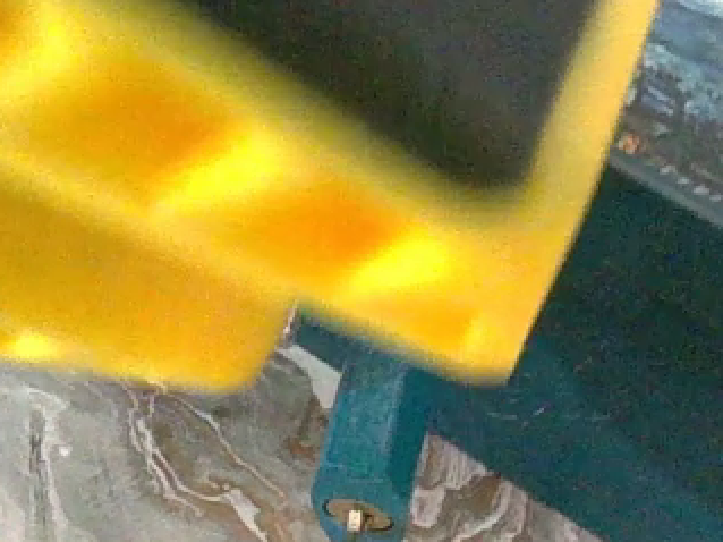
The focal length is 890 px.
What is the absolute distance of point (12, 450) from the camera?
14.4 cm

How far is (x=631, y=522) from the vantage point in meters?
0.155

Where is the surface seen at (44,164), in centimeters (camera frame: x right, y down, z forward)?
(-1.5, -0.5, 4.2)

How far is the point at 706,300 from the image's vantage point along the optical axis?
114 mm

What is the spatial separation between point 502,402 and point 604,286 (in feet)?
0.117

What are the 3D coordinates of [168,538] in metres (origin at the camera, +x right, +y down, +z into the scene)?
(-0.032, 0.044, 0.142)

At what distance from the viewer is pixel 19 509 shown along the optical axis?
0.454 feet

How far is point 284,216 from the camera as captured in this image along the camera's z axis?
0.166 ft

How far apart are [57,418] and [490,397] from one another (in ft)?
0.243

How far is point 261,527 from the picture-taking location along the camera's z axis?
148 millimetres

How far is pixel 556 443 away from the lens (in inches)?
5.85

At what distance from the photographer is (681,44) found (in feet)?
0.434

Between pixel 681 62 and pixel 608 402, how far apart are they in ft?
0.167

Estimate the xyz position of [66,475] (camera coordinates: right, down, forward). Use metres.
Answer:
(-0.049, 0.034, 0.144)

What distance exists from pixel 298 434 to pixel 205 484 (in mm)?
20

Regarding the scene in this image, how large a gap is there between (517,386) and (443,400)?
0.060 ft

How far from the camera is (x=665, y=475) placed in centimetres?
14.2

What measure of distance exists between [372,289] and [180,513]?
0.103 m
